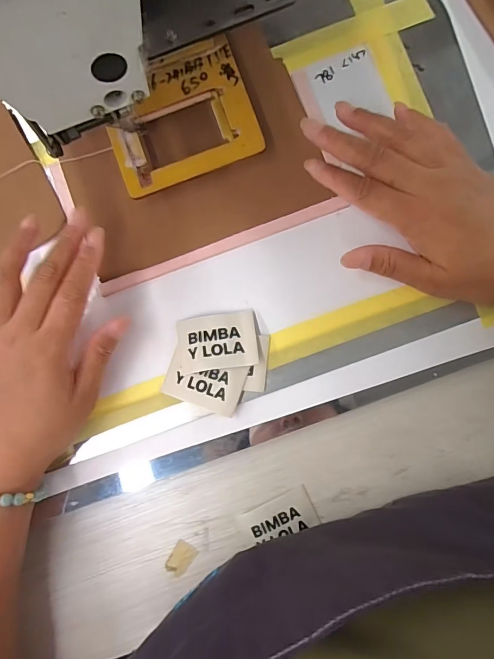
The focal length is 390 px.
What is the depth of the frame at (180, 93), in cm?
28.5
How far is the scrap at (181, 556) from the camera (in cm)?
29.5
